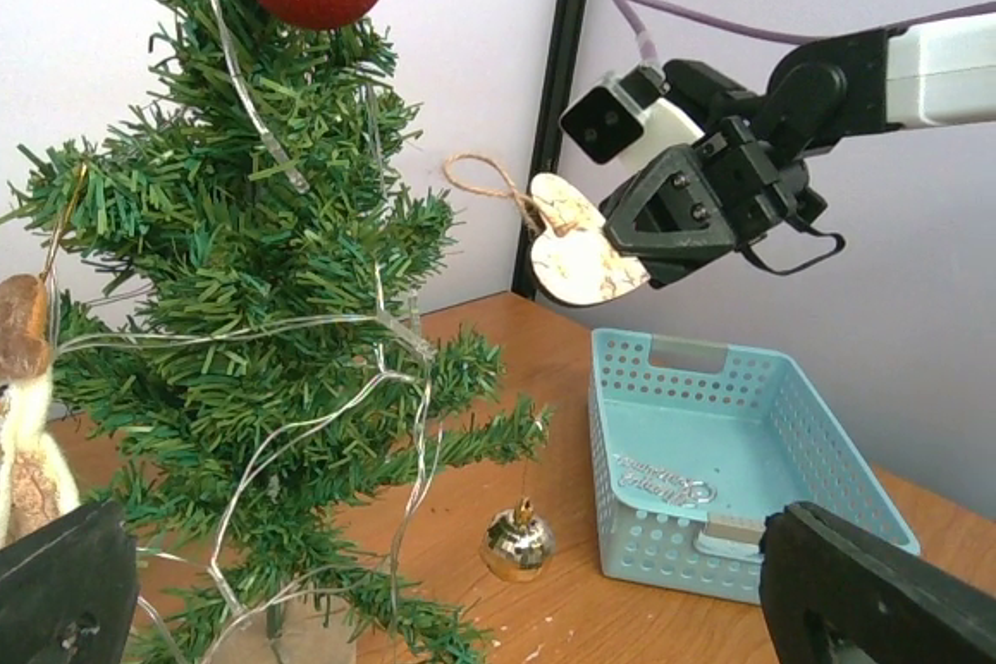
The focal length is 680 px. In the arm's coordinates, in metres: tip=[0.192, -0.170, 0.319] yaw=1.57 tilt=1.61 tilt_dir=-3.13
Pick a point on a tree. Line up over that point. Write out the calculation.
Tree: pixel (188, 205)
Spot straight below the gripper: below the image
Offset right in the image ≈ -0.099 m
Offset up in the image ≈ 0.172 m
Image right, in the arm's axes = (cos(yaw), sin(yaw)) = (cos(1.57), sin(1.57)) = (0.001, 1.000)
Image up, in the arm's axes = (-sin(yaw), cos(yaw)) = (-1.000, 0.001)
Move = offset right · image right + offset up · image up = -0.099 · (0.001, 1.000) + 0.172 · (-1.000, 0.001) = (-0.172, -0.099) m
New position = tip + move = (0.192, -0.170) + (-0.172, -0.099) = (0.020, -0.269) m
Distance to move = √((-0.172)² + (-0.099)²) = 0.198 m
Lined up to begin with (within 0.02 m)? 0.198 ≥ 0.02, so no
